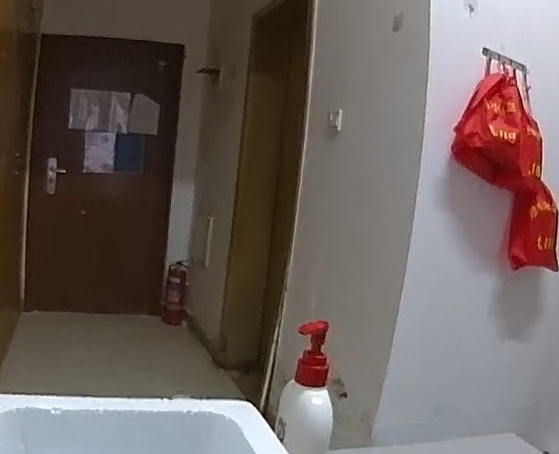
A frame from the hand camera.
- distance from camera to the spot at (524,207): 5.2 feet
- Euclidean the spot at (173,405)–the spot at (548,308): 5.9 feet
- lens-to-spot at (287,285) distance: 7.5 feet
- farther target (the spot at (291,138), the spot at (390,372)): The spot at (291,138)
- the spot at (173,405) compared to the spot at (553,35), nearer: The spot at (173,405)
- depth at the spot at (548,308): 5.8 feet
